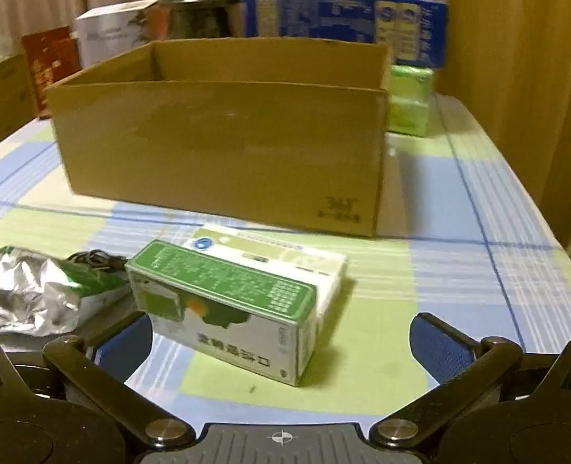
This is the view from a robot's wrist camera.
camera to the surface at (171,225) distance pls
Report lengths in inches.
Its depth is about 14.1 in.
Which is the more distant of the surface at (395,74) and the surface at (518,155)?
The surface at (518,155) is the more distant one.
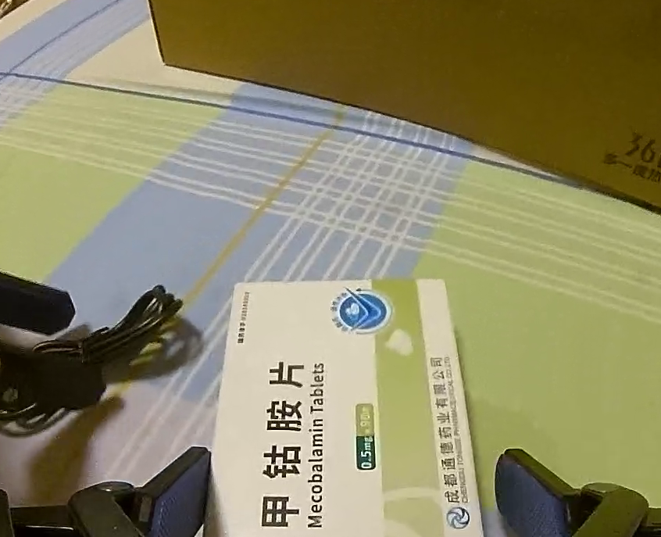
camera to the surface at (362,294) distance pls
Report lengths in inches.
Its depth is about 6.3 in.
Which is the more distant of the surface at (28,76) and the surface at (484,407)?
The surface at (28,76) is the more distant one.
